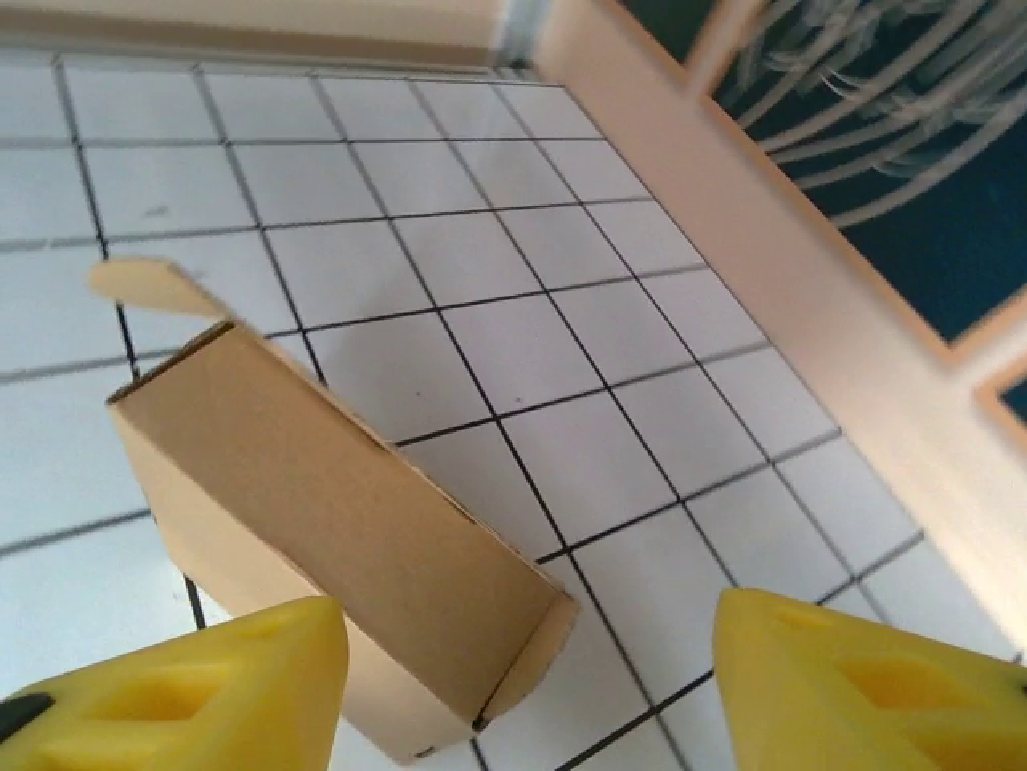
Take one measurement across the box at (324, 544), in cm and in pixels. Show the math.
Actual span: about 15.1 cm
Endpoints: (136, 383), (513, 705)
Apparent span = sqrt((513 - 136)^2 + (705 - 383)^2) = 496 px
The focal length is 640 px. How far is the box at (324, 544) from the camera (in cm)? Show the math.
Depth = focal length * actual span / apparent span = 640 * 15.1 / 496 = 19.5 cm
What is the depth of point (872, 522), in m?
0.489
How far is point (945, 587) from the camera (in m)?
0.473
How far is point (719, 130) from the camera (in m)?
0.584
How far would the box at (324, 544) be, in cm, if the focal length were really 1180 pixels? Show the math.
Depth = focal length * actual span / apparent span = 1180 * 15.1 / 496 = 35.9 cm
